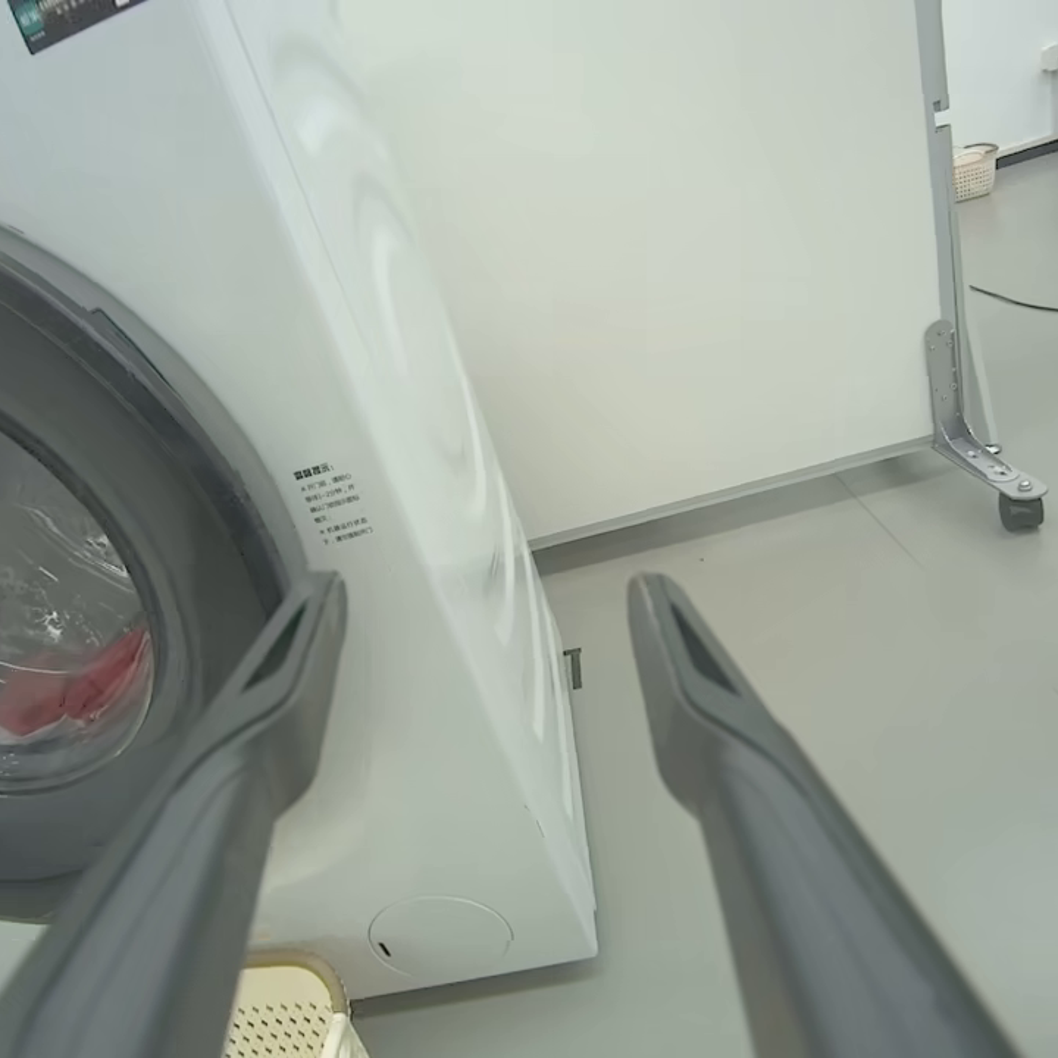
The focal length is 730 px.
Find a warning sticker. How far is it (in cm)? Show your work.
Position in the image: (331, 494)
Edges: (318, 464), (349, 541)
Size in pixels = √((349 - 318)² + (541 - 464)²) = 83 px
True size ≈ 4.2 cm
Depth = focal length · true size / size in pixels = 730 · 4.2 / 83 = 36.9 cm
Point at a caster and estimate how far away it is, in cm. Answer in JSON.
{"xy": [1023, 512], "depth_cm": 77.2}
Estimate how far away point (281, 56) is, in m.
0.349
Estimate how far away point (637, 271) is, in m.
0.845
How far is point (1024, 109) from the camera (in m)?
2.175
